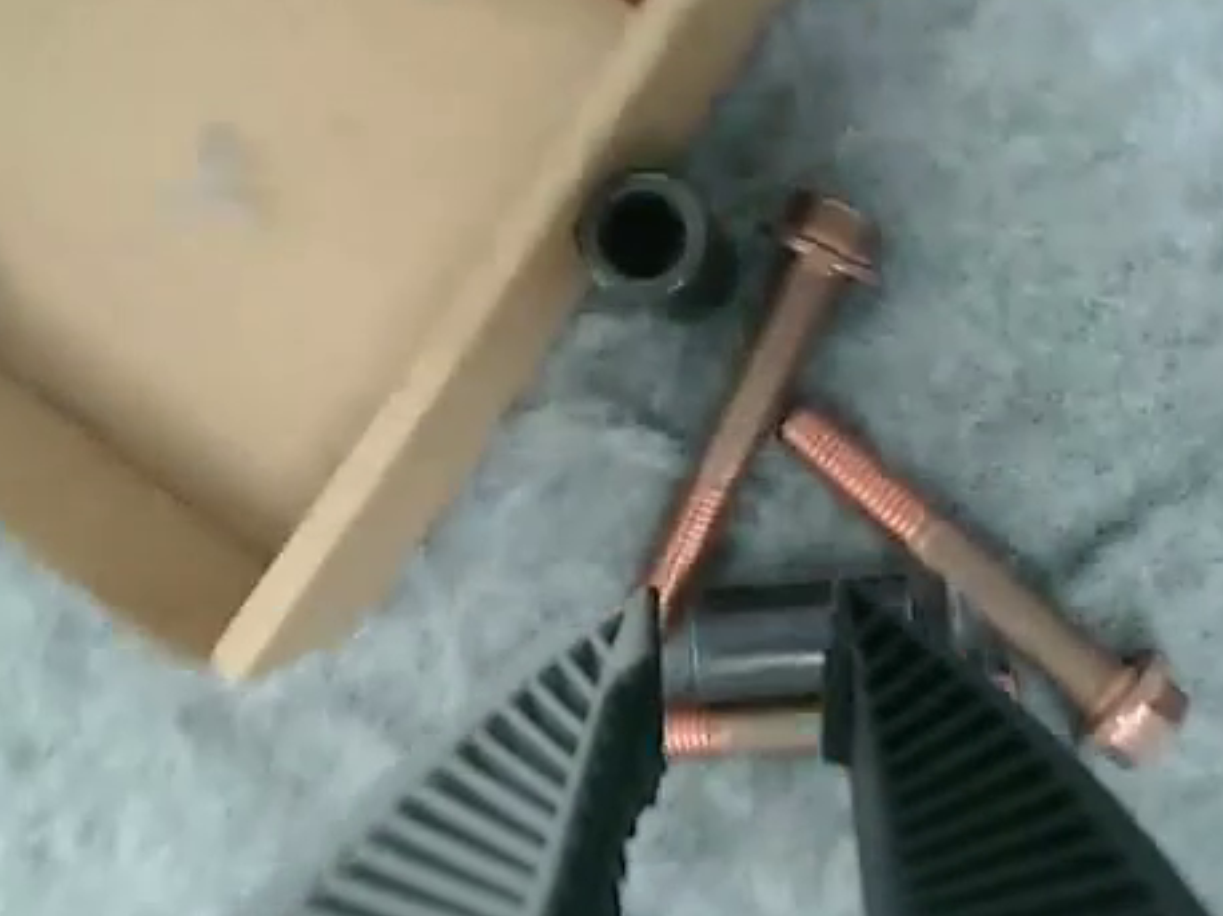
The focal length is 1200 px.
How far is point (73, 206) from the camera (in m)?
0.216
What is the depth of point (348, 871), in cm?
9.0
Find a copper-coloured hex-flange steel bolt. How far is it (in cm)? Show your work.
Location: (1130, 706)
Endpoints: (843, 427), (1166, 739)
Span in pixels = √((1166 - 843)² + (739 - 427)²) = 449 px
True span ≈ 7.2 cm
Distance from the camera = focal length · true span / span in pixels = 1200 · 7.2 / 449 = 19.2 cm
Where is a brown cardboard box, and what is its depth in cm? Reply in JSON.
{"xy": [276, 142], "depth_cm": 21.3}
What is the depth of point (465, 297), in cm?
16.7
